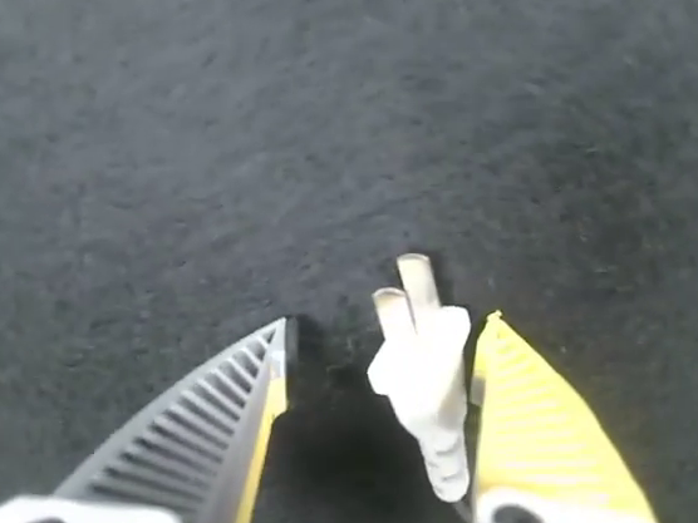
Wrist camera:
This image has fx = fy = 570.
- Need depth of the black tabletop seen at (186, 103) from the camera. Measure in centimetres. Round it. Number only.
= 10
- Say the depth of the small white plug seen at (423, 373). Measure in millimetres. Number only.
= 116
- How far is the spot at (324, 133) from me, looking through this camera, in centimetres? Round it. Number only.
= 11
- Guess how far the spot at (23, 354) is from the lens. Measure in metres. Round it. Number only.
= 0.12
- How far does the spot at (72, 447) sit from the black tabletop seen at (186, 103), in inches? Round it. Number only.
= 3
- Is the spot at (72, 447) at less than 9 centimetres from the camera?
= No.
